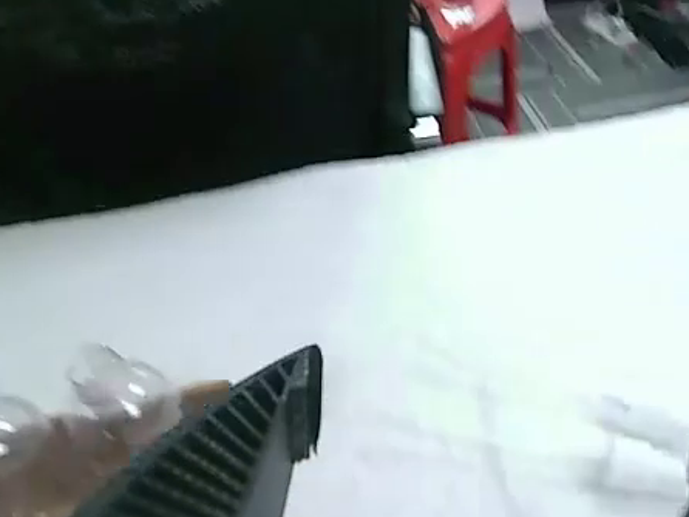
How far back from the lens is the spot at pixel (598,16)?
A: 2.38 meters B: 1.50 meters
A
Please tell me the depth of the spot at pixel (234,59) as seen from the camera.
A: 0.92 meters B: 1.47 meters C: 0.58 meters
C
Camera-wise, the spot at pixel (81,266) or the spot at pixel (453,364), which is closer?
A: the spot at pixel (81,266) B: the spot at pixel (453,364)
B
